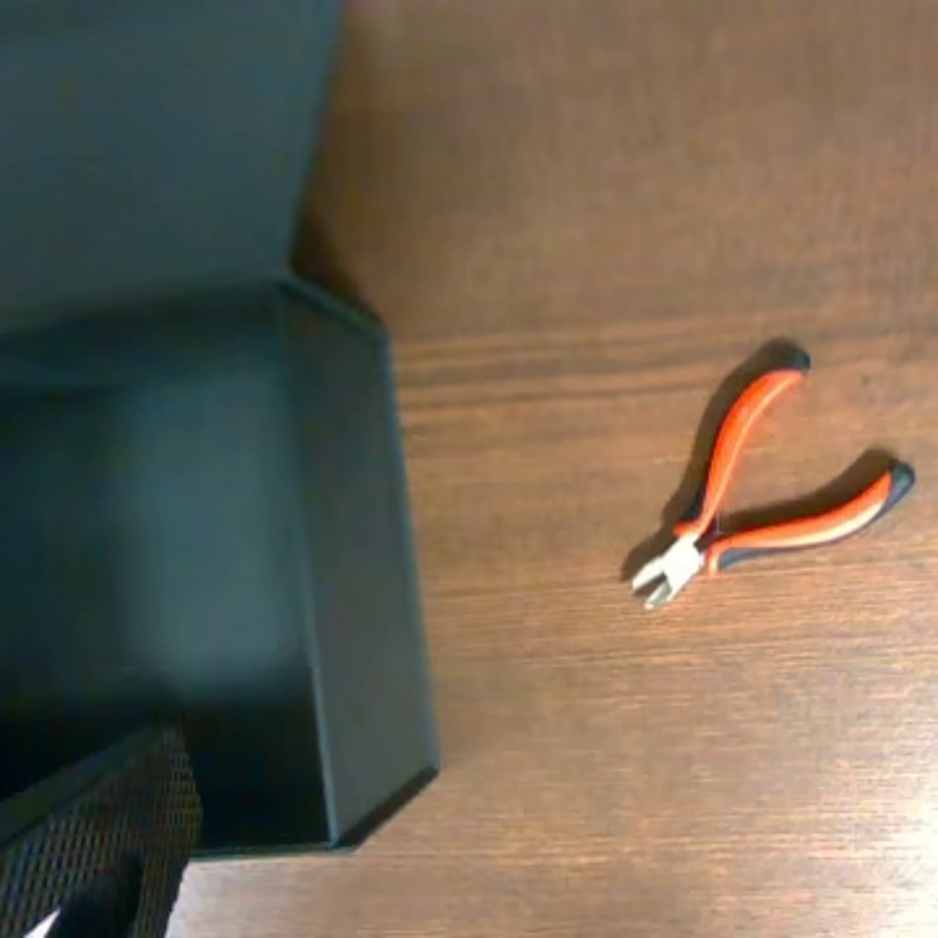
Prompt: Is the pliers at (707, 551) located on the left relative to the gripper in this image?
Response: no

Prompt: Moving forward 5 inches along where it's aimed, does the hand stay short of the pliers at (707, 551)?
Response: yes

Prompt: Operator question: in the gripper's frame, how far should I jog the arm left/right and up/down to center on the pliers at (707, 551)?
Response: right 1.5 inches and down 3.5 inches

